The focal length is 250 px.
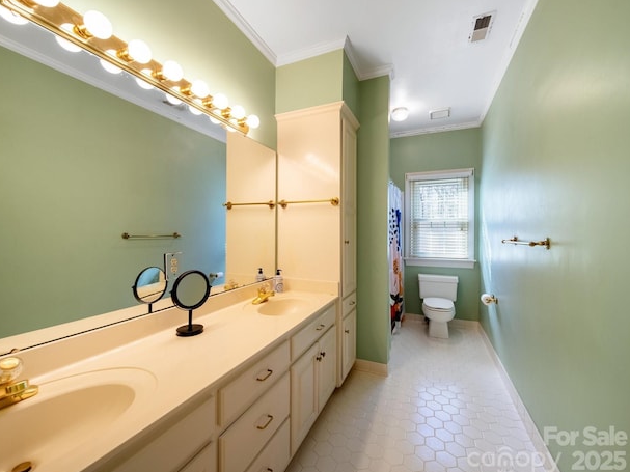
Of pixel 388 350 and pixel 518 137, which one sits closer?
pixel 518 137

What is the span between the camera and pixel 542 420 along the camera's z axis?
140cm

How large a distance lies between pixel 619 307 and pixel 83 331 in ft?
6.18

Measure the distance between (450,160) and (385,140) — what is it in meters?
1.58

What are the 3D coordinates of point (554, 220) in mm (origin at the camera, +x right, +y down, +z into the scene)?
(1210, -77, 1265)

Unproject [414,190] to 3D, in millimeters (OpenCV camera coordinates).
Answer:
(1387, -629, 3514)

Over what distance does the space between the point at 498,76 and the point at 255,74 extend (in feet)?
6.85

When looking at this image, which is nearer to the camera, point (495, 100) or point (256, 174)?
point (256, 174)

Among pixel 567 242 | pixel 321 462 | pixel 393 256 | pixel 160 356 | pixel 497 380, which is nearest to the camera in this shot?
pixel 160 356

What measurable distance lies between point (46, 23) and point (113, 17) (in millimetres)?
303

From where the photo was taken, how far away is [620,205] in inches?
33.1

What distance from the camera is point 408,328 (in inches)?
128

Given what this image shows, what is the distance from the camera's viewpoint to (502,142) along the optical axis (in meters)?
2.17

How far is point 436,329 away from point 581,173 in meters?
2.37

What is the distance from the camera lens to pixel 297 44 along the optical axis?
1954 millimetres

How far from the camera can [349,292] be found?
2075mm

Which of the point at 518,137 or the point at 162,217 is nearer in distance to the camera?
the point at 162,217

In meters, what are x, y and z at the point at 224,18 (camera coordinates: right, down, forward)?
(-0.57, -1.39, 1.66)

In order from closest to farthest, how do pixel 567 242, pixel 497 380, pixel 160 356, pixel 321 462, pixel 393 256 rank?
1. pixel 160 356
2. pixel 567 242
3. pixel 321 462
4. pixel 497 380
5. pixel 393 256

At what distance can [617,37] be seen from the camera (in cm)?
85

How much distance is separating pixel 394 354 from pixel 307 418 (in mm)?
1484

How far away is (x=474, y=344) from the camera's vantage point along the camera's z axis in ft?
9.12

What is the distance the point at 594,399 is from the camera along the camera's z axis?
3.19 ft
